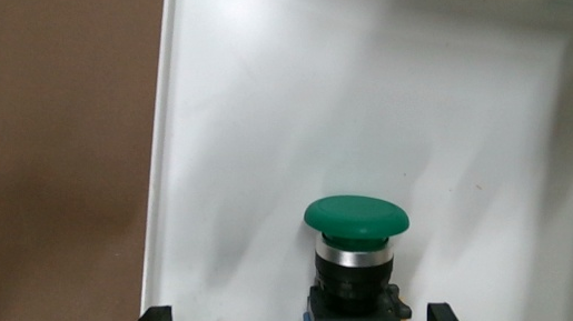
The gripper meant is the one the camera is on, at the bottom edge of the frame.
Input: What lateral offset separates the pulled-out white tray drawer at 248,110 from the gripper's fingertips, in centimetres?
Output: Probably 2.1 cm left.
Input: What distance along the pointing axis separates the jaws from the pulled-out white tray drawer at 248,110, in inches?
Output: 0.6 in ahead.
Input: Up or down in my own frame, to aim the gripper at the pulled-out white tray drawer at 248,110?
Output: Shift up.
